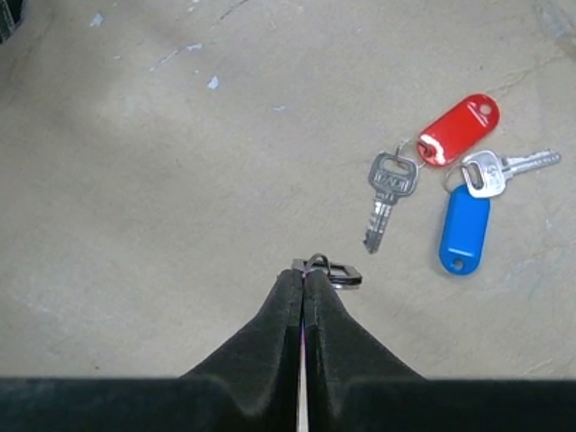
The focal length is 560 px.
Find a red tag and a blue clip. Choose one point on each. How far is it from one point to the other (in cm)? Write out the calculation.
Red tag: pixel (469, 123), depth ≈ 28.9 cm
Blue clip: pixel (469, 212), depth ≈ 28.6 cm
Offset across the image ≈ 4.7 cm
Depth offset = 28.9 - 28.6 = 0.3 cm
Distance = sqrt(offset across the image^2 + depth offset^2) = sqrt(4.7^2 + 0.3^2) = 4.7 cm
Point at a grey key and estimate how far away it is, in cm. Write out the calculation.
Position in the image: (393, 172)
Edges: (368, 252), (400, 156)
Size in the image = sqrt((400 - 368)^2 + (252 - 156)^2) = 101 px
Actual size ≈ 5.3 cm
Distance = focal length * actual size / size in the image = 560 * 5.3 / 101 = 29.4 cm
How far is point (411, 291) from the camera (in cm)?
29.2
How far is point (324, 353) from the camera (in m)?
0.09
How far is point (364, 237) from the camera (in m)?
0.29
